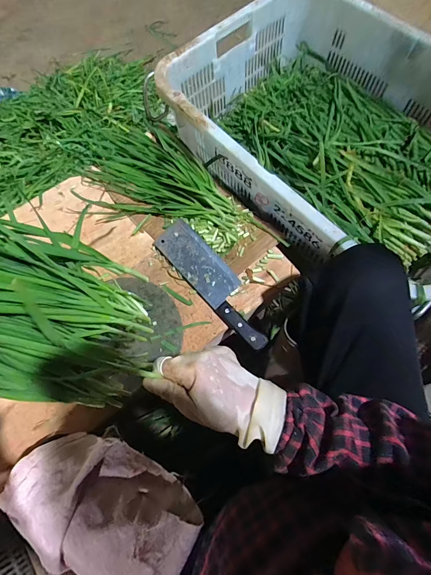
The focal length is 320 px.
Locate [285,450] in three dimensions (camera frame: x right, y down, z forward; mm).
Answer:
(68, 158, 307)

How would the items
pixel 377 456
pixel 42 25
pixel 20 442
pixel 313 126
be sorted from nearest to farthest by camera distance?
pixel 377 456 < pixel 20 442 < pixel 313 126 < pixel 42 25

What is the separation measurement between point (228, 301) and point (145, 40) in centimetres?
111.2

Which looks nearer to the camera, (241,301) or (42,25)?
(241,301)

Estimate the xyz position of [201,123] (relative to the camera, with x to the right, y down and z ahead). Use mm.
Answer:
(-26, -294, 564)

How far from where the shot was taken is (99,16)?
1169 millimetres

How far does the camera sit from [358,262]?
417 millimetres

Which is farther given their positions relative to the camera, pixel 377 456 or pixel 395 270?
pixel 395 270

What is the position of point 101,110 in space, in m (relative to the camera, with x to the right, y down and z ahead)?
(-0.324, -0.505, 0.898)

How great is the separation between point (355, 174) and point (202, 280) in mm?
333

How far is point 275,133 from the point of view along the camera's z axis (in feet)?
2.176

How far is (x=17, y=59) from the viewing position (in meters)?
1.105

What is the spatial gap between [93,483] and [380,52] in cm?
92.2

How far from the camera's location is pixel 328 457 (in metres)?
0.289

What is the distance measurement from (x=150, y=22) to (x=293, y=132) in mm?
886

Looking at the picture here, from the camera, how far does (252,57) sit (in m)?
0.747

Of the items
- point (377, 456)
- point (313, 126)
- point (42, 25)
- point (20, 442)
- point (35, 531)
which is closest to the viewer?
point (377, 456)

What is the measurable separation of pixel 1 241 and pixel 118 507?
344 mm

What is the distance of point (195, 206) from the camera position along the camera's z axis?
58.7 cm

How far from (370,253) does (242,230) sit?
23.5 cm

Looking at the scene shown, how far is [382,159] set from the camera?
607 millimetres

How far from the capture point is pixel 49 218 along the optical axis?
2.008 ft

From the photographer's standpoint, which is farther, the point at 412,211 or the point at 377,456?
the point at 412,211
